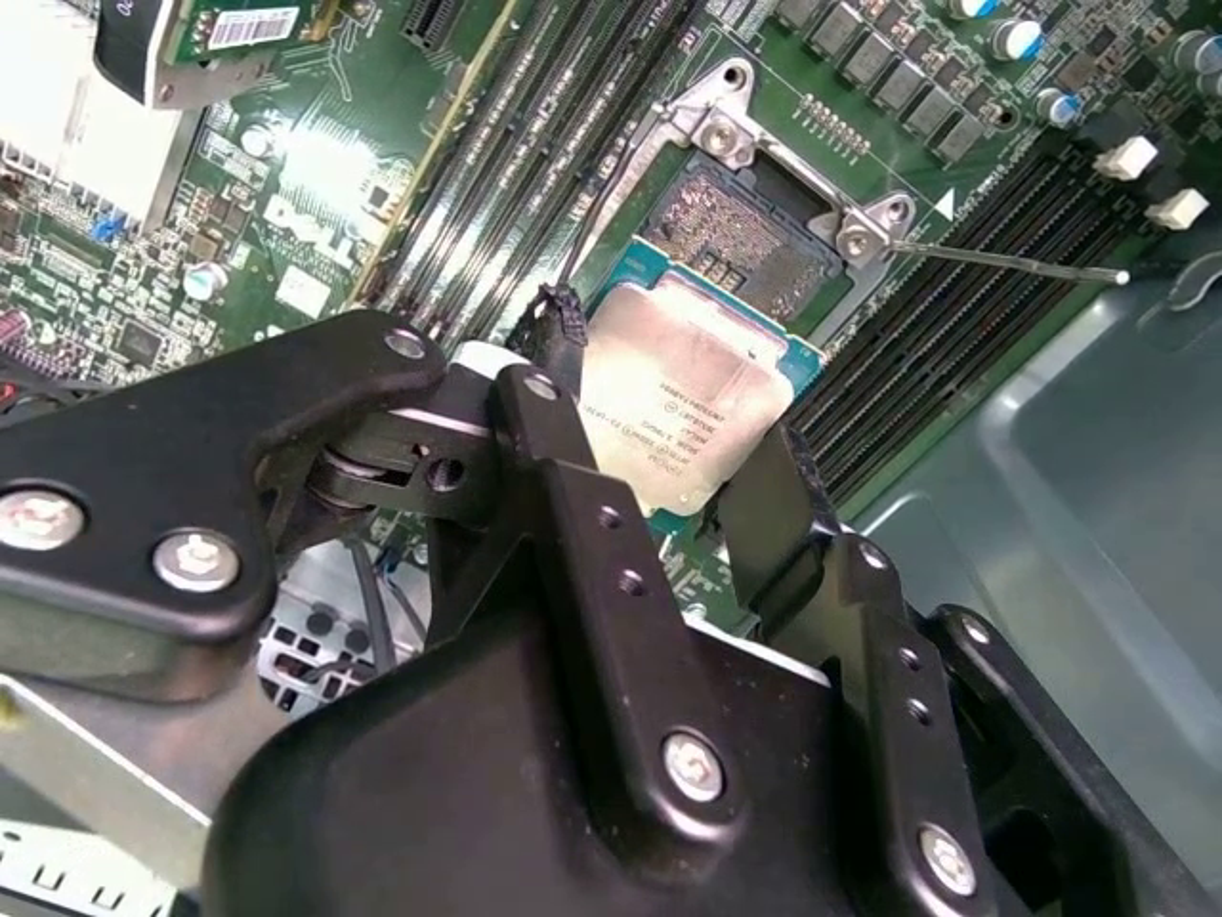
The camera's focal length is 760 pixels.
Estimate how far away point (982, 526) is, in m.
0.210
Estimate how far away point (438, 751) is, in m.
0.061
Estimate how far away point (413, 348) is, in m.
0.108
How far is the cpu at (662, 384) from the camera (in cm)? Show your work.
Actual size ~ 4.2 cm
Edges: (589, 337), (755, 445)
Size in the image = sqrt((755 - 589)**2 + (445 - 337)**2) = 198 px
Depth = focal length * actual size / size in the image = 760 * 4.2 / 198 = 16.1 cm
